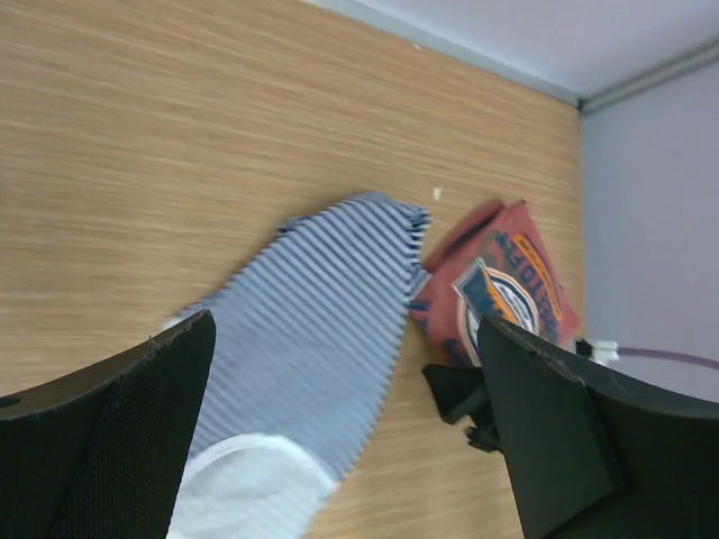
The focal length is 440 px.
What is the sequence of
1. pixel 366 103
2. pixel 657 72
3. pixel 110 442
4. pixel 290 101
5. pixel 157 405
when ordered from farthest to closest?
pixel 657 72 → pixel 366 103 → pixel 290 101 → pixel 157 405 → pixel 110 442

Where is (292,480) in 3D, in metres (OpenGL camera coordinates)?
(-0.068, -0.208, -0.438)

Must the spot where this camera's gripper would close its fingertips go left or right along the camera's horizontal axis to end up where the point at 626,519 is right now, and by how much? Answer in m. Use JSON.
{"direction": "right", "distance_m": 0.049}

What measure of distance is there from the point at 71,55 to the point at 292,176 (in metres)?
0.22

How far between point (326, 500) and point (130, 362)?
0.42 meters

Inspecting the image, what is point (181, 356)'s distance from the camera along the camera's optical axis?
0.394ft

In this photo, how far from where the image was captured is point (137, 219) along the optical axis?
396 mm

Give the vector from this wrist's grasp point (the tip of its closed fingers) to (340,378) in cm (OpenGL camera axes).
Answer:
(-1.7, -9.4, -31.4)

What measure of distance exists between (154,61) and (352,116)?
0.699 feet

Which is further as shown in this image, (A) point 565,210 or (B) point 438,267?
(A) point 565,210

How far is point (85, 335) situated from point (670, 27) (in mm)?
764

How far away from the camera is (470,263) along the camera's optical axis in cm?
54.5

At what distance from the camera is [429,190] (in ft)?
1.85

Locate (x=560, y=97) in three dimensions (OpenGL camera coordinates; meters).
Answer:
(0.329, 0.289, -0.721)

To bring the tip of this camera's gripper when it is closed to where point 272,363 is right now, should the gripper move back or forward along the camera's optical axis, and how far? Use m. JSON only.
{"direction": "forward", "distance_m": 0.286}

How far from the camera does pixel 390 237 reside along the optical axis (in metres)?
0.48

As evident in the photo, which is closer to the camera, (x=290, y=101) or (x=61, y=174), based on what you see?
(x=61, y=174)

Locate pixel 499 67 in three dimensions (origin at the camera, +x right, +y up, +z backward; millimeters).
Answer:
(205, 302, -648)

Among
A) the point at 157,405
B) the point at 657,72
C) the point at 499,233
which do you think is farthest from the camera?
the point at 657,72

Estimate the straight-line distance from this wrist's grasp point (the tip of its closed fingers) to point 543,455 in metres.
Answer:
0.07

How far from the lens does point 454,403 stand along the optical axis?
1.450 ft

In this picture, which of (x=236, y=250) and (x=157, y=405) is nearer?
(x=157, y=405)

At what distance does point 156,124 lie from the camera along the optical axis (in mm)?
411

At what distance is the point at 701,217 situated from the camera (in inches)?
24.10

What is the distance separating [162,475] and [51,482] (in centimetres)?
4.4

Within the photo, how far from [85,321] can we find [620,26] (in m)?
0.71

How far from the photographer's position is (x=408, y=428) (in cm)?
51.7
